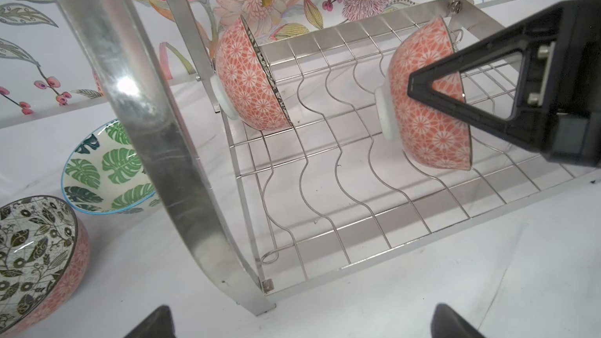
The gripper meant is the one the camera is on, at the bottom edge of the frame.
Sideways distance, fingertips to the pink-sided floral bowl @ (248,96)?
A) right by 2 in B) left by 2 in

B

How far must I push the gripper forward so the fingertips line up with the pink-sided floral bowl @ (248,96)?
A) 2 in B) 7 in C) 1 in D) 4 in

B

